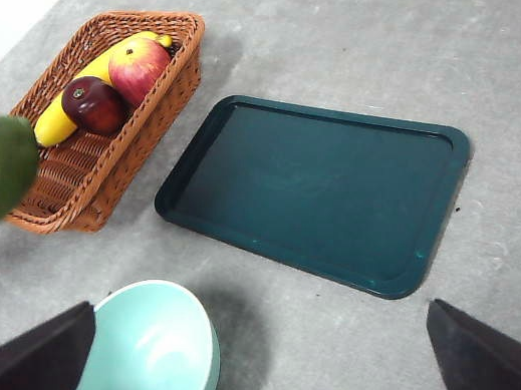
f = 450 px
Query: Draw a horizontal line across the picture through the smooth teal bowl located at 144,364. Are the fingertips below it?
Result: no
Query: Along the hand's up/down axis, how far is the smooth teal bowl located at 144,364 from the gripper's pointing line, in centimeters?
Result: 18.1 down
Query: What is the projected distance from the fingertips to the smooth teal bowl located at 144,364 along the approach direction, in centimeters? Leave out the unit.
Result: 19.3
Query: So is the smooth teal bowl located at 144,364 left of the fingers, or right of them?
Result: left
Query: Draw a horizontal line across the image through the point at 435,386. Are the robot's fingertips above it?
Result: yes
